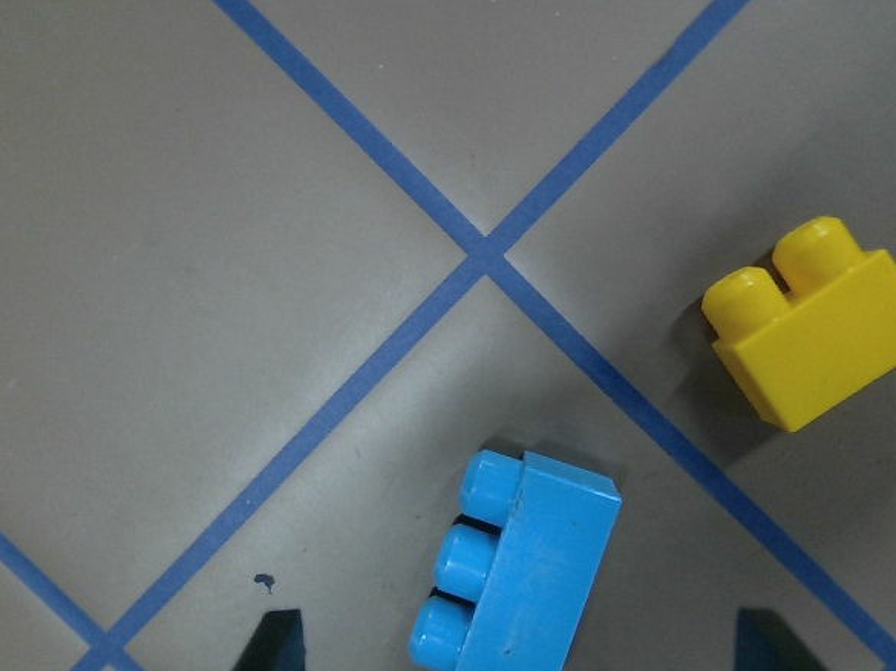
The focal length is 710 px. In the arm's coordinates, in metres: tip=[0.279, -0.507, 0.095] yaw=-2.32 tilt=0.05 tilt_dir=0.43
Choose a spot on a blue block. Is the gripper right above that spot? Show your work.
Blue block: pixel (521, 581)
Going straight down, the gripper lands at: (518, 496)
Gap right in the image ≈ 0.000 m
Gap up in the image ≈ -0.032 m
Image right, in the arm's axes = (cos(yaw), sin(yaw)) = (cos(-2.32), sin(-2.32)) = (-0.681, -0.732)
Image up, in the arm's axes = (-sin(yaw), cos(yaw)) = (0.732, -0.681)
Move = gap right × image right + gap up × image up = 0.000 × (-0.681, -0.732) + (-0.032) × (0.732, -0.681) = (-0.023, 0.022) m
New position = tip + move = (0.279, -0.507) + (-0.023, 0.022) = (0.256, -0.485) m
Distance to move = √((-0.023)² + 0.022²) = 0.032 m
Lined up (within 0.02 m)? 0.032 ≥ 0.02, so no
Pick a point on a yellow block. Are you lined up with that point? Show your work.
Yellow block: pixel (804, 348)
Going straight down, the gripper lands at: (518, 496)
Gap right in the image ≈ 0.100 m
Gap up in the image ≈ 0.052 m
Image right, in the arm's axes = (cos(yaw), sin(yaw)) = (cos(-2.32), sin(-2.32)) = (-0.681, -0.732)
Image up, in the arm's axes = (-sin(yaw), cos(yaw)) = (0.732, -0.681)
Move = gap right × image right + gap up × image up = 0.100 × (-0.681, -0.732) + 0.052 × (0.732, -0.681) = (-0.030, -0.109) m
New position = tip + move = (0.279, -0.507) + (-0.030, -0.109) = (0.249, -0.616) m
Distance to move = √((-0.030)² + (-0.109)²) = 0.113 m
Lined up (within 0.02 m)? 0.113 ≥ 0.02, so no
